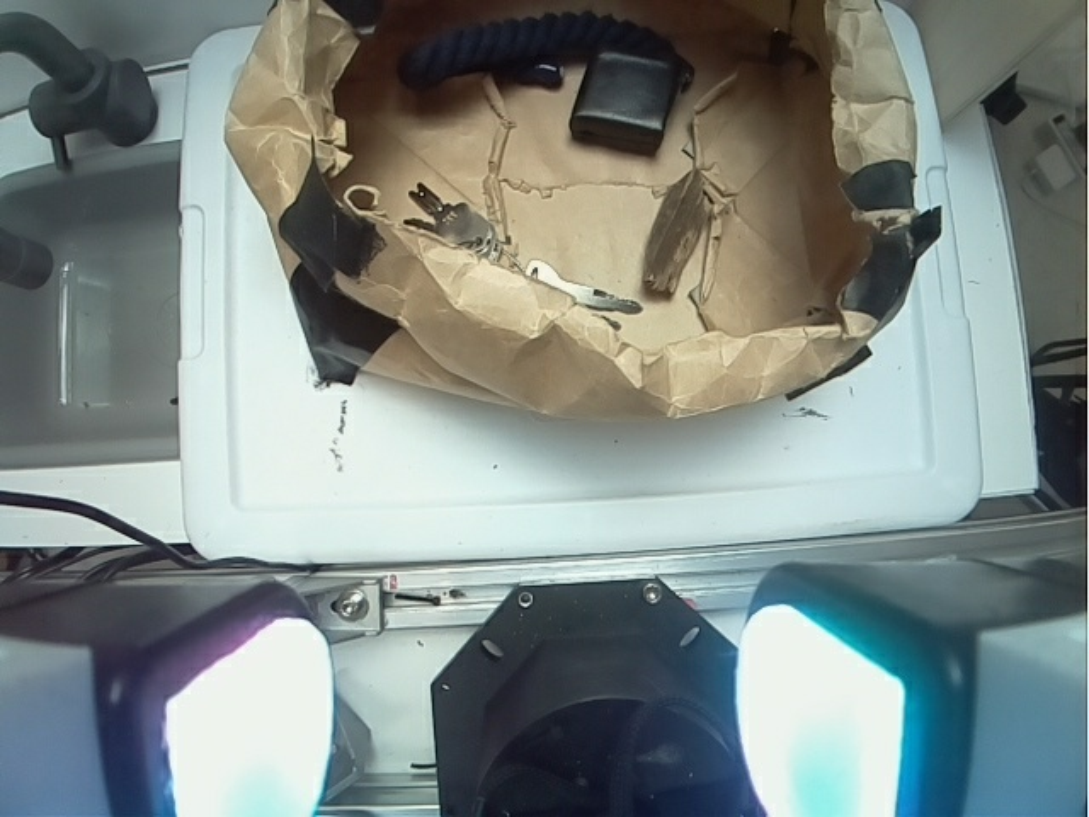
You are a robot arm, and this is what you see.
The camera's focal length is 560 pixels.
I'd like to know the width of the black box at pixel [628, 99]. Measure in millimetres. Probably around 45 mm.
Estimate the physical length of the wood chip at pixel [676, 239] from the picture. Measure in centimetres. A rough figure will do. around 7 cm
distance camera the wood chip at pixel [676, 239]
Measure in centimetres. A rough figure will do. It's 28 cm away.
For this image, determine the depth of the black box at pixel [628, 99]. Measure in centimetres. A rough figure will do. About 27 cm.
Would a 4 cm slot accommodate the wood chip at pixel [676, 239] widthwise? Yes
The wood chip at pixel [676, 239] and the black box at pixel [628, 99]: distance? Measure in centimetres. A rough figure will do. Just about 7 cm.
